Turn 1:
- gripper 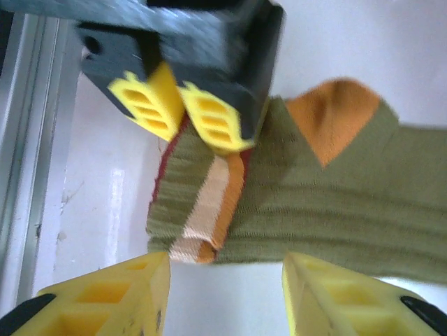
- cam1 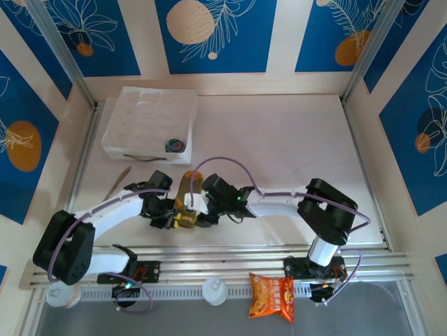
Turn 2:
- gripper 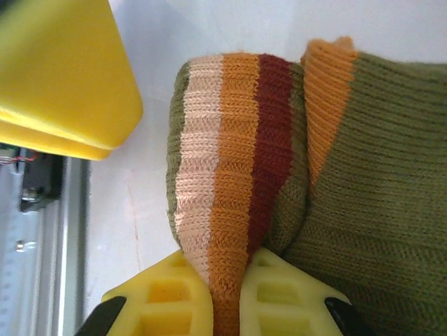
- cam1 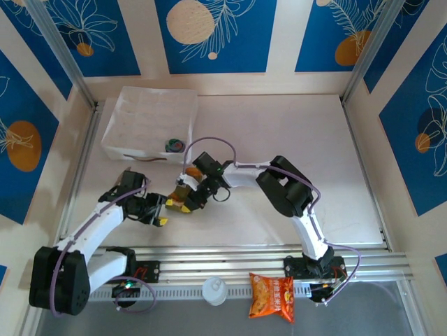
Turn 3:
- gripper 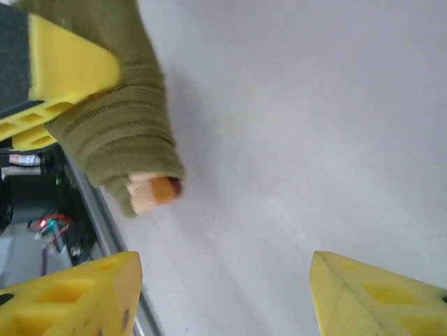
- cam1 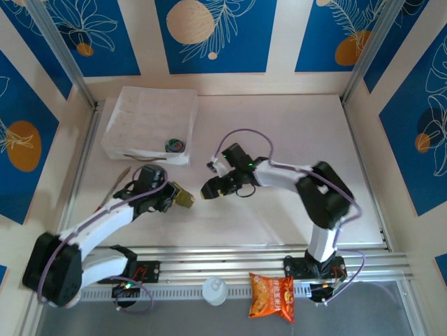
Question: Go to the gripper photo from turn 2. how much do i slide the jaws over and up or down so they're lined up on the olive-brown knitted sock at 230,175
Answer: 0.1 cm to the right; 3.8 cm up

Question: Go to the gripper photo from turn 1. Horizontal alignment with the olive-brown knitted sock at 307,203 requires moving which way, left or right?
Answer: right

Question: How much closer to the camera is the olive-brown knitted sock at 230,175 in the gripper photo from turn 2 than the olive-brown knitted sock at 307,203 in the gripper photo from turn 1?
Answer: 7.2 cm

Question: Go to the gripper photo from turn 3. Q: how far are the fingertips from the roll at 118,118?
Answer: 8.1 cm

